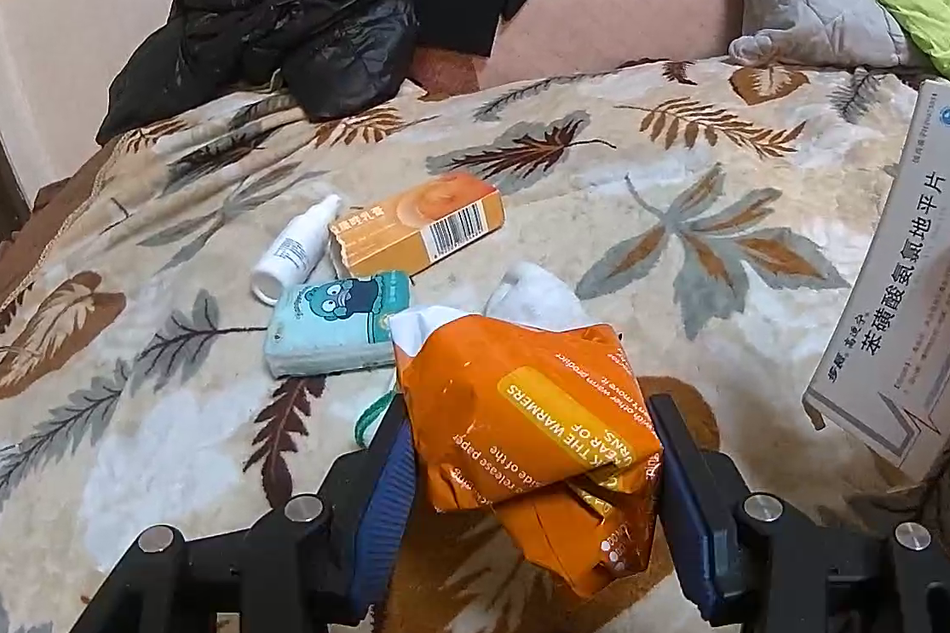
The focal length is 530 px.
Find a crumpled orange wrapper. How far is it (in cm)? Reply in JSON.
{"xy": [537, 428], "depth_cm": 9.6}
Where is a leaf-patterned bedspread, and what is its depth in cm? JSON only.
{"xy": [707, 233], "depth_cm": 30.0}
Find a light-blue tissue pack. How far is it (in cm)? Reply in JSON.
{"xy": [336, 320], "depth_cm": 23.6}
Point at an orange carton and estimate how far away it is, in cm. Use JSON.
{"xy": [417, 226], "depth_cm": 29.4}
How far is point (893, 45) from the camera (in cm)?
53.0
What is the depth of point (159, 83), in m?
0.53
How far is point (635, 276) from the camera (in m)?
0.28
